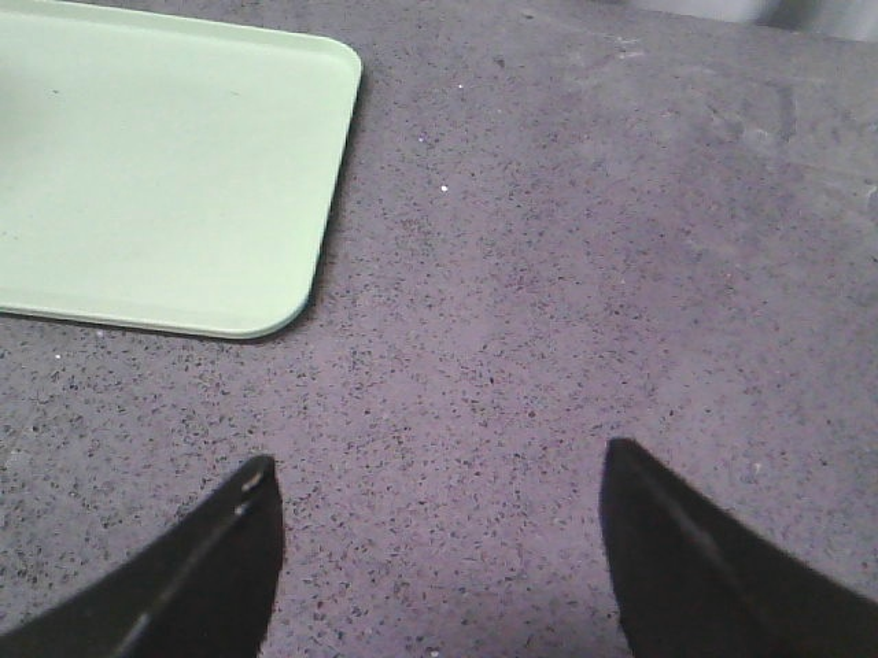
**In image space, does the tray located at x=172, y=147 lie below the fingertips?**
no

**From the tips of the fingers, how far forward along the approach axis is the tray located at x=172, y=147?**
33.9 cm

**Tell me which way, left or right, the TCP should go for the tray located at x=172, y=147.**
left

